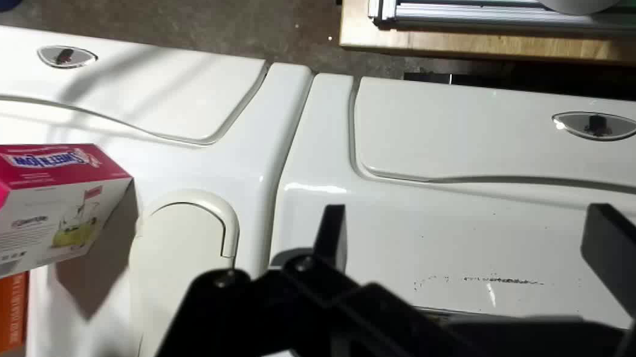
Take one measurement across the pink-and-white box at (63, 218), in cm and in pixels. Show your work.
True span ≈ 13.4 cm
Edge pixels: (63, 144), (63, 260)
Span in the image = 260 − 144 = 116 px
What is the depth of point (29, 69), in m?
0.609
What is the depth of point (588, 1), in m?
0.517
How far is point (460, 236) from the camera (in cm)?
47.9
